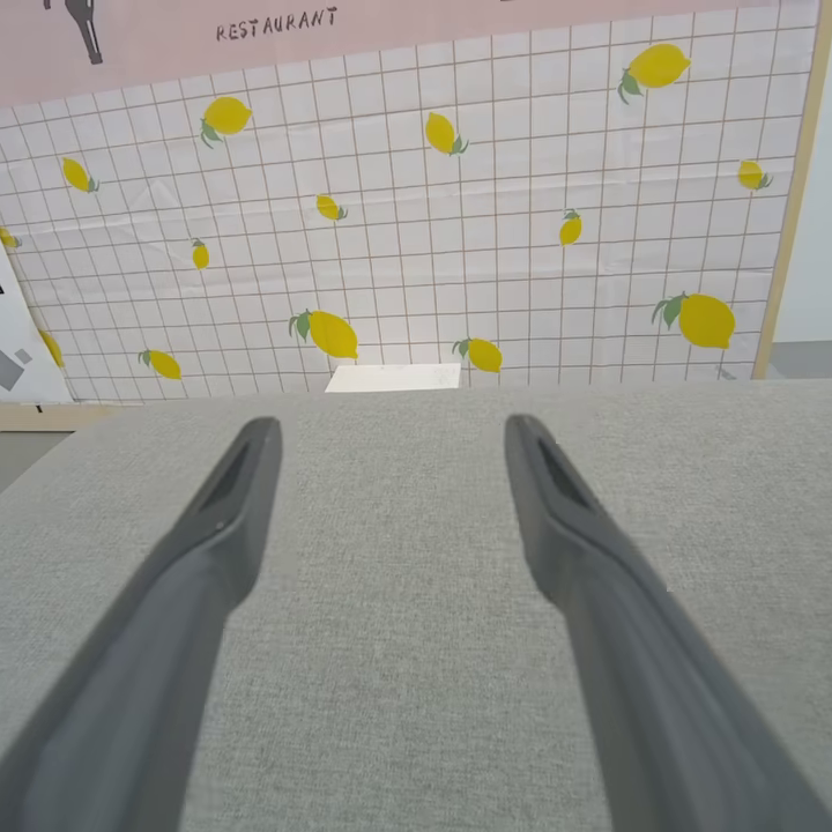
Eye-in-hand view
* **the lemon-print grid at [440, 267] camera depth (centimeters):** 91
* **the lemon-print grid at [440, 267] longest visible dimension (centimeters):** 126
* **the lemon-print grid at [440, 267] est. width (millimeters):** 468
